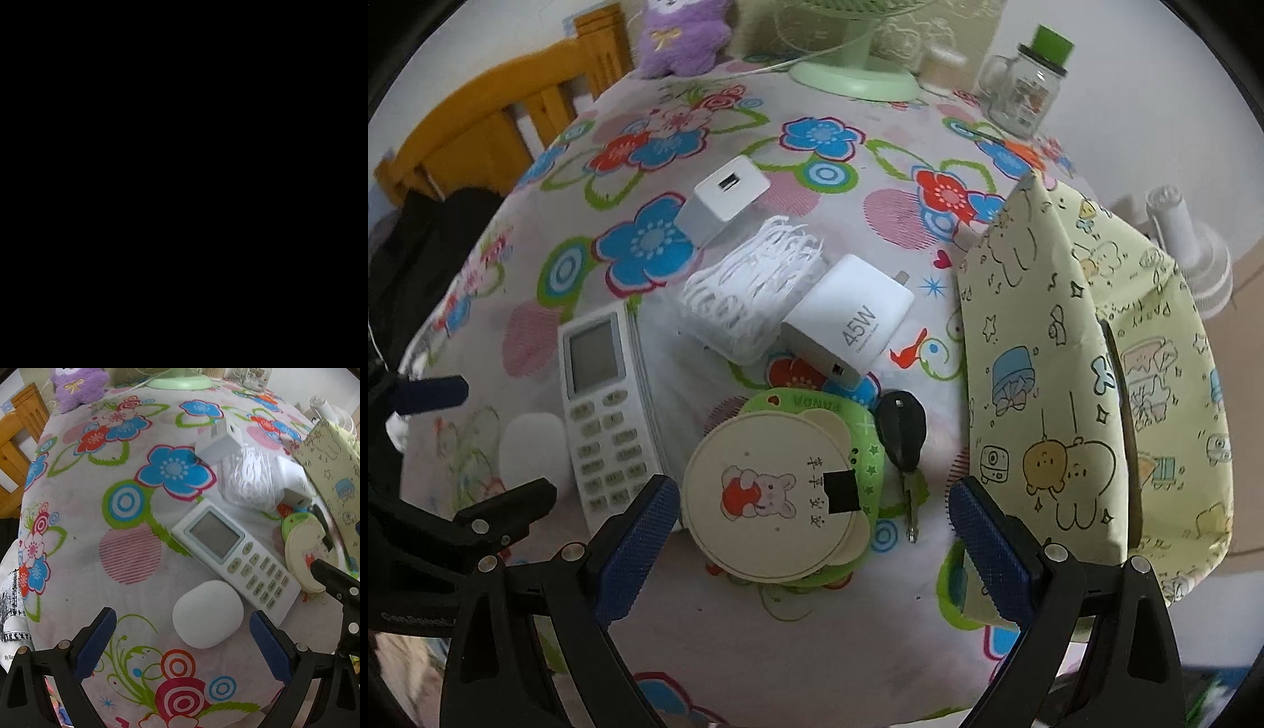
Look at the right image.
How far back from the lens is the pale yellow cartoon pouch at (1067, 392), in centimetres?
The pale yellow cartoon pouch at (1067, 392) sits about 9.5 cm away.

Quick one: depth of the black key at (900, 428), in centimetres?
The depth is 16.3 cm.

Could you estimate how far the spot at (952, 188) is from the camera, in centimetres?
It's roughly 24.6 cm from the lens.

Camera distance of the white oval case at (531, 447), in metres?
Roughly 0.133 m.

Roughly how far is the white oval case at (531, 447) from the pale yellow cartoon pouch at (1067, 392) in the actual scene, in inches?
Estimated: 9.4 in.

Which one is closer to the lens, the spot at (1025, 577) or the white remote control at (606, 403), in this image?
I'd say the spot at (1025, 577).

